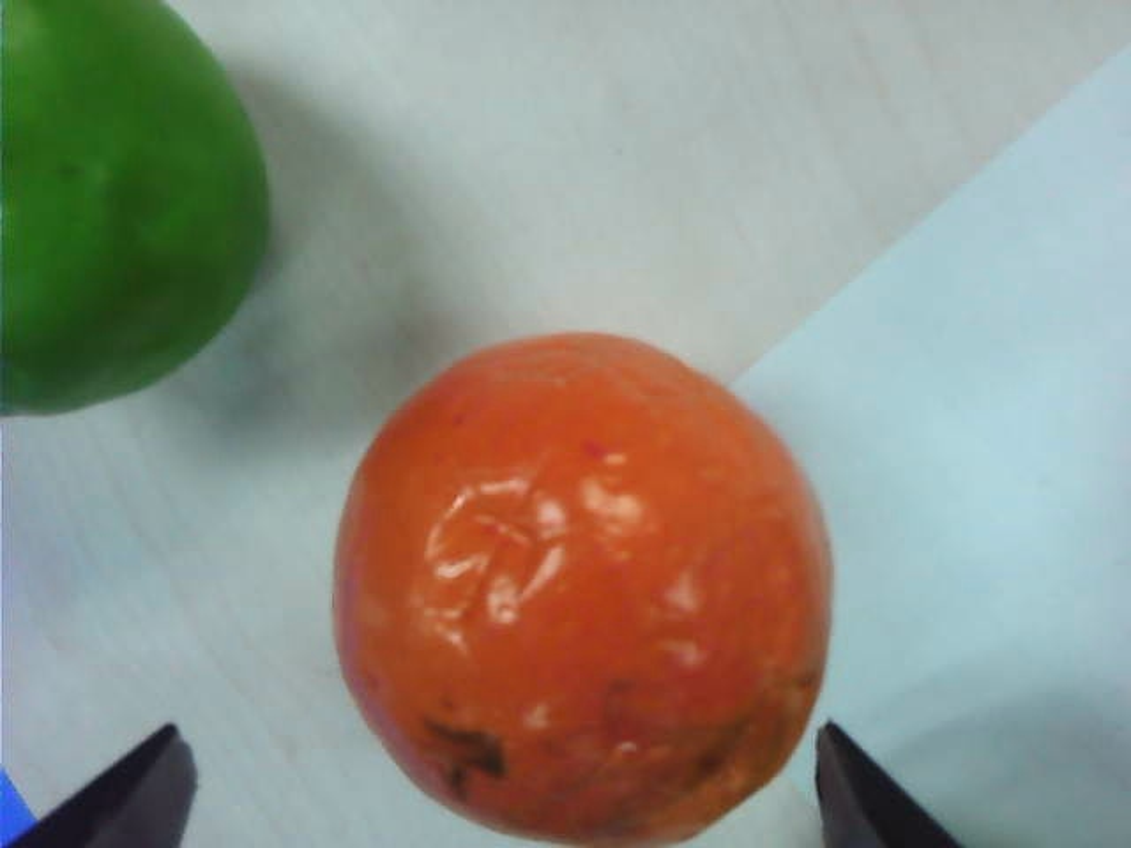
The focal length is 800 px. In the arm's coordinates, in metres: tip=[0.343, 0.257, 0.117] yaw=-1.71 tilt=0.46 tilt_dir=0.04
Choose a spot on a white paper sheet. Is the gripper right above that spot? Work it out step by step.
White paper sheet: pixel (951, 401)
Going straight down, the gripper lands at: (515, 697)
Offset right in the image ≈ 0.076 m
Offset up in the image ≈ 0.036 m
Image right, in the arm's axes = (cos(yaw), sin(yaw)) = (cos(-1.71), sin(-1.71)) = (-0.139, -0.990)
Image up, in the arm's axes = (-sin(yaw), cos(yaw)) = (0.990, -0.139)
Move = offset right * image right + offset up * image up = 0.076 * (-0.139, -0.990) + 0.036 * (0.990, -0.139) = (0.025, -0.080) m
Goal = tip + move = (0.343, 0.257) + (0.025, -0.080) = (0.368, 0.177) m
Distance to move = sqrt(0.025^2 + (-0.080)^2) = 0.084 m
Lined up (within 0.02 m)? 0.084 >= 0.02, so no
